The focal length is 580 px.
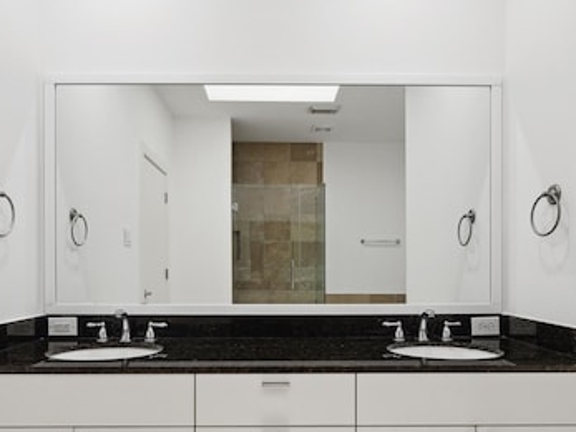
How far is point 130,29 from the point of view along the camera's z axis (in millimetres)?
2561

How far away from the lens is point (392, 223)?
254 centimetres

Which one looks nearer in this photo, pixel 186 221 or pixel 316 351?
pixel 316 351

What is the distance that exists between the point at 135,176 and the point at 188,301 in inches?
23.2

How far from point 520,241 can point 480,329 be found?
0.41 meters

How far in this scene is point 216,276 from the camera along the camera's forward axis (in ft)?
8.17

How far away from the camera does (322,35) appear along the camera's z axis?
259 centimetres

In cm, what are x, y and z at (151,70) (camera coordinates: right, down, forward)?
(-59, -62, 255)

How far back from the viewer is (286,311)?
8.16 ft

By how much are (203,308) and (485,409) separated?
3.98 feet

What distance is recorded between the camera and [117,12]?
256 cm

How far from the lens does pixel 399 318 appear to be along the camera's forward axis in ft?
8.17

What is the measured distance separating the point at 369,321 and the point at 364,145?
764mm

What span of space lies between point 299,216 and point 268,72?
2.10 feet

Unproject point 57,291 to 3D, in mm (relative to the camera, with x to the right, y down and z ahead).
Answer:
(-1009, 332, 2479)

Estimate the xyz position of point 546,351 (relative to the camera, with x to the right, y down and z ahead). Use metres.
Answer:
(0.97, 0.51, 2.15)

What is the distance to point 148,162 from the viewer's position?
252 cm

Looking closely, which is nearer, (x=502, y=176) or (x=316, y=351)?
(x=316, y=351)

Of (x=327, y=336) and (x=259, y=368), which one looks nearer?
(x=259, y=368)

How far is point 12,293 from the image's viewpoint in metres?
2.26

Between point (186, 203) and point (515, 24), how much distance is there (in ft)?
5.21
